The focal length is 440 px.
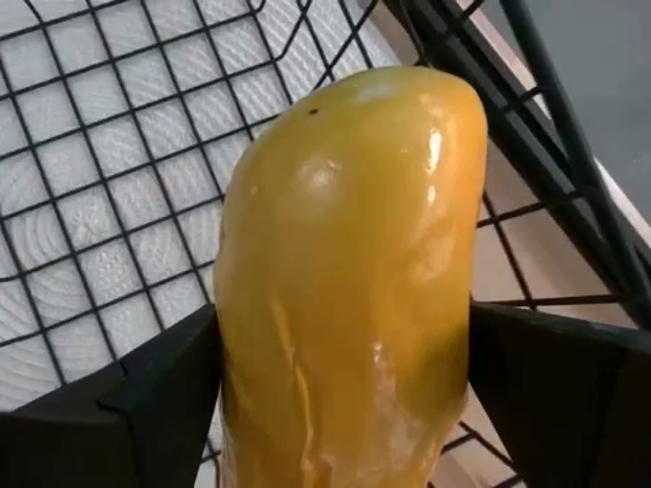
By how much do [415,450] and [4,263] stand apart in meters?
0.215

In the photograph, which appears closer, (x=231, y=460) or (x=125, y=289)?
(x=231, y=460)

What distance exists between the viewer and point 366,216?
73mm

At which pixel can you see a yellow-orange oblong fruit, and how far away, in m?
(347, 258), 0.074 m

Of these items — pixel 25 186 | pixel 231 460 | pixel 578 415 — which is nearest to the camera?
pixel 578 415

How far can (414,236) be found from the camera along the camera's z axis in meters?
0.076

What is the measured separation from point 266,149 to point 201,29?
0.187 m

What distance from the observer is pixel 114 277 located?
21.3 centimetres

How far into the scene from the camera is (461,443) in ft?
0.763

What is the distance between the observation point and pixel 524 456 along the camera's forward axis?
0.082 m

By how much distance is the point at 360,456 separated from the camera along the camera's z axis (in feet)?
0.261

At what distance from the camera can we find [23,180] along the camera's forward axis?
210 millimetres

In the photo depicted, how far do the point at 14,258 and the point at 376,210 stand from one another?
8.24 inches

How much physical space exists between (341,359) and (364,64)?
20.7 cm

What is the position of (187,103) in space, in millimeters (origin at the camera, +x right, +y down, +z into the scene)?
(-72, -74, 225)

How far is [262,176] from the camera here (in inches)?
3.11

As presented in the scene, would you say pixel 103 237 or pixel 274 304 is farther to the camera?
pixel 103 237

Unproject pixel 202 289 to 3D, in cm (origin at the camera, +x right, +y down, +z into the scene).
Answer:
(-6.3, 2.3, 22.0)
